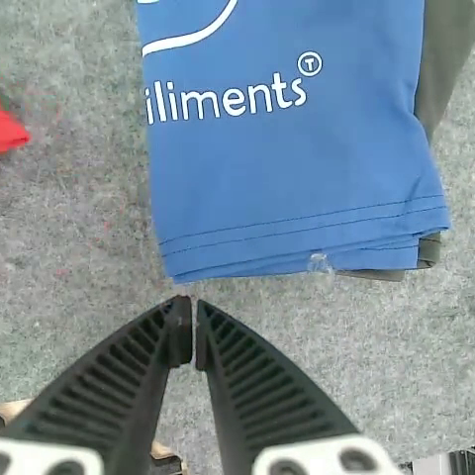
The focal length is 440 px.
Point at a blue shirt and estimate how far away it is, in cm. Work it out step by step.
Position in the image: (279, 130)
Edges: (149, 142), (421, 125)
Apparent span = √((421 − 149)² + (142 − 125)²) = 273 px
True span ≈ 14.0 cm
Depth = focal length × true span ÷ apparent span = 440 × 14.0 ÷ 273 = 22.6 cm
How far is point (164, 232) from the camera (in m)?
0.215
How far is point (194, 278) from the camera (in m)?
0.218
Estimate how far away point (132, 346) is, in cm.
11.0
